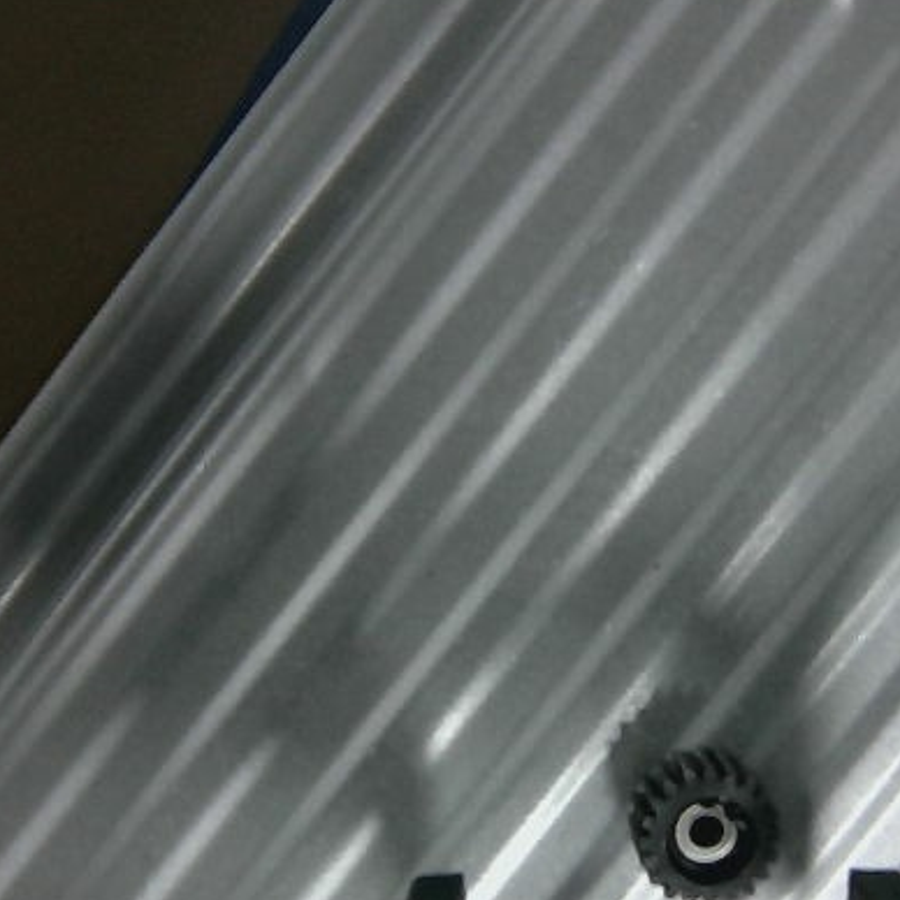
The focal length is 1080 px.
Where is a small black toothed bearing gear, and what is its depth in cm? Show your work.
Location: (701, 819)
Edge pixels: (689, 749), (719, 899)
Size in pixels = √((719 − 689)² + (899 − 749)²) = 153 px
Physical size ≈ 2.2 cm
Distance from the camera = focal length × physical size ÷ size in pixels = 1080 × 2.2 ÷ 153 = 15.5 cm
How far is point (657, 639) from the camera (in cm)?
16.6
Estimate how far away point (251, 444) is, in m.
0.162
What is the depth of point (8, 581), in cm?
16.1
